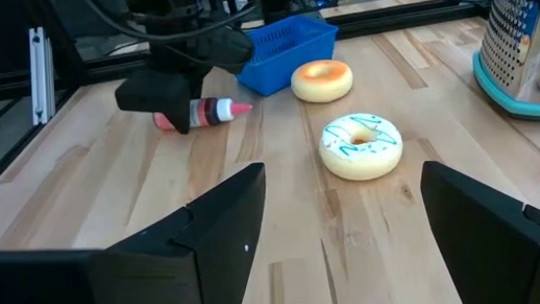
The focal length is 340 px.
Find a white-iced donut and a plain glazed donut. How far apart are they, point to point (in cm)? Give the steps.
White-iced donut: at (360, 146), depth: about 31.8 cm
Plain glazed donut: at (321, 80), depth: about 43.3 cm
Gap across the image: about 8.3 cm
Depth gap = 43.3 - 31.8 = 11.5 cm
Straight-line distance = sqrt(gap across the image^2 + depth gap^2) = sqrt(8.3^2 + 11.5^2) = 14.2 cm
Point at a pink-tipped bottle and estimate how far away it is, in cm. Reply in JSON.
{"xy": [210, 112], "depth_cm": 42.1}
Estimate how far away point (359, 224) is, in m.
0.28
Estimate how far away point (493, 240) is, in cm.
7.1
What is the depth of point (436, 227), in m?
0.10
